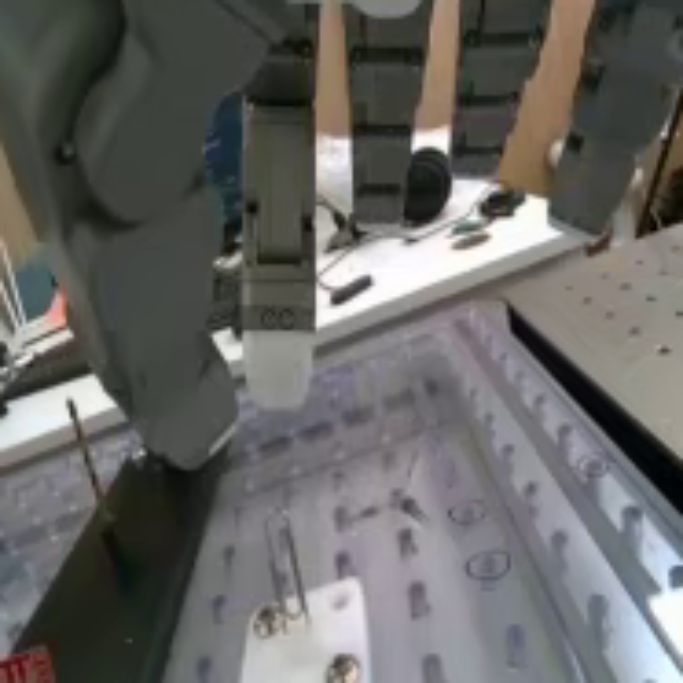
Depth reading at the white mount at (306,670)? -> Approximately 14.7 cm
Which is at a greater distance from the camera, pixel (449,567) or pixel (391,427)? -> Pixel (391,427)
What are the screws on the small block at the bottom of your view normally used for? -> They are normally used to fasten parts together.
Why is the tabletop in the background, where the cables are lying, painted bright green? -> The tabletop in the background isn't green; it is white.
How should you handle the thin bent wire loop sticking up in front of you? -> Gently, so it doesn't bend.
